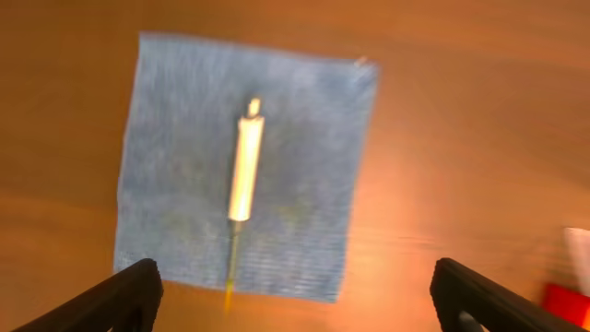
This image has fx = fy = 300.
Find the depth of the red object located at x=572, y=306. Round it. 36 cm
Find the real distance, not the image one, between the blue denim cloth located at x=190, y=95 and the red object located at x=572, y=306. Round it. 53 cm
